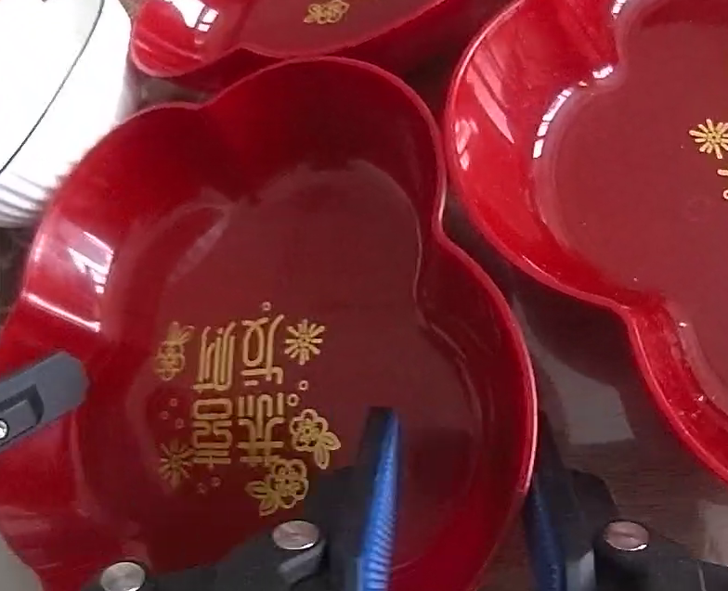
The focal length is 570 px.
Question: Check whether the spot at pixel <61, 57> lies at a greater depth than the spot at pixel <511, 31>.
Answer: yes

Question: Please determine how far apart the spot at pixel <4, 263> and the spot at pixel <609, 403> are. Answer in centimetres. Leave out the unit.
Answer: 28.2

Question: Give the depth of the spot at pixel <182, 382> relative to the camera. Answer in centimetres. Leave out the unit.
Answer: 17.0

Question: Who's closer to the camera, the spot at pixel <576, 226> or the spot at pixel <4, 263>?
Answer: spot at pixel <576, 226>

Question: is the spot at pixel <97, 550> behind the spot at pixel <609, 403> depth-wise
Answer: yes

